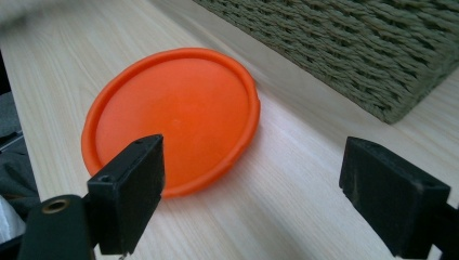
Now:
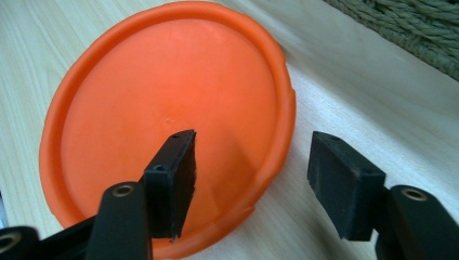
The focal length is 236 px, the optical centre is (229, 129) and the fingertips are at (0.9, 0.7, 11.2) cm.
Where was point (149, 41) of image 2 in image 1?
[164, 71]
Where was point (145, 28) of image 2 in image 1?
[162, 62]
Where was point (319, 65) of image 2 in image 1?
[277, 91]
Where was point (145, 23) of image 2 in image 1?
[163, 59]
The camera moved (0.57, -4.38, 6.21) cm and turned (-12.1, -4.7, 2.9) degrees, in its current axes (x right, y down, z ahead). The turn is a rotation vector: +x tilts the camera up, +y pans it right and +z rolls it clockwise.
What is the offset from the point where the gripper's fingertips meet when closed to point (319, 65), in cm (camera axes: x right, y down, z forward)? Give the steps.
Match in image 1: (277, 91)
Lens distortion: small
Corrected for the turn = (277, 91) rotated by (12.1, 4.7, -2.9) degrees = (298, 33)
Disparity in y = 33 - 65 = -32 px
Pixels from centre = 33 - 129 = -96 px
Depth = (focal length * move down - pixels from centre * move ahead) / disparity = (236 * (-4.38) - (-96) * 6.21) / (-32) = (-1033.68 - (-596.16)) / (-32) = -437.52 / (-32) = 13.7 cm
Right of the camera = (x - centre x) * depth / focal length = (319 - 229) * 13.7 / 236 = 5.2 cm
Down from the camera = (y - centre y) * depth / focal length = (65 - 129) * 13.7 / 236 = -3.7 cm
From the fingertips = (right, down, depth) - fingertips = (5.2, -3.7, 13.7) - (0.9, 0.7, 11.2) = (4.3, -4.4, 2.5) cm
Would the fingertips close on that exact spot? no
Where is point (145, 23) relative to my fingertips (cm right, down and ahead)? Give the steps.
Match in image 1: (163, 59)
Lens distortion: small
Corrected for the turn = (163, 59) rotated by (12.1, 4.7, -2.9) degrees = (174, 6)
Disparity in x = 174 - 145 = 29 px
Pixels from centre = 174 - 229 = -55 px
Depth = (focal length * move right - pixels from centre * move ahead) / disparity = (236 * 0.57 - (-55) * 6.21) / 29 = (134.52 - (-341.55)) / 29 = 476.07 / 29 = 16.4 cm
Right of the camera = (x - centre x) * depth / focal length = (145 - 229) * 16.4 / 236 = -5.8 cm
Down from the camera = (y - centre y) * depth / focal length = (23 - 129) * 16.4 / 236 = -7.4 cm
From the fingertips = (right, down, depth) - fingertips = (-5.8, -7.4, 16.4) - (0.9, 0.7, 11.2) = (-6.7, -8.1, 5.2) cm
Would the fingertips close on that exact spot? no
